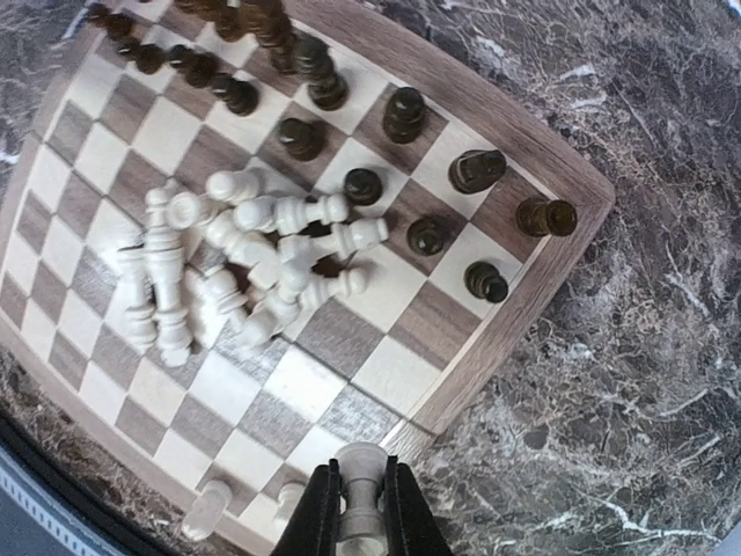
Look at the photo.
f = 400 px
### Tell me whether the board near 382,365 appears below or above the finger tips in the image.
above

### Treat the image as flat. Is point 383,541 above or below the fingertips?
below

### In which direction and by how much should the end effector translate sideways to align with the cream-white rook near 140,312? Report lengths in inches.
left: 4.0 inches

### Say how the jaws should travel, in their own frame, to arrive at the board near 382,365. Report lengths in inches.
right: 0.4 inches, down: 0.9 inches, forward: 3.0 inches

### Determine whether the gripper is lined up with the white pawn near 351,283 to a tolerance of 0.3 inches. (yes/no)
no

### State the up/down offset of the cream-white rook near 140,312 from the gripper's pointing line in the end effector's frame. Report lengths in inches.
up: 0.1 inches

